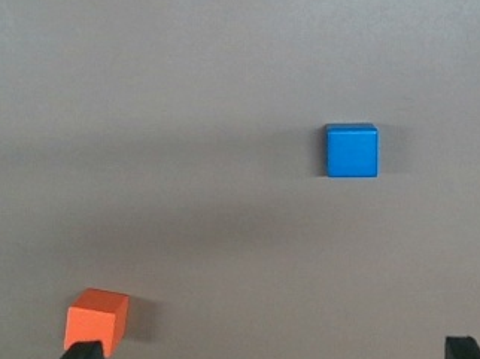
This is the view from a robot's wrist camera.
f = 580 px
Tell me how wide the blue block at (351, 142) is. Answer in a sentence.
Side to side, the width of the blue block at (351, 142) is about 5.0 centimetres.
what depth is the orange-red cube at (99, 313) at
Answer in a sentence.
Relative to the camera, the orange-red cube at (99, 313) sits at a depth of 59.8 centimetres.
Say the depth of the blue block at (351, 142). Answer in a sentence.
The blue block at (351, 142) has a depth from the camera of 57.0 centimetres.
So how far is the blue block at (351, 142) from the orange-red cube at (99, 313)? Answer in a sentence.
The distance separating the blue block at (351, 142) and the orange-red cube at (99, 313) is roughly 31.7 centimetres.
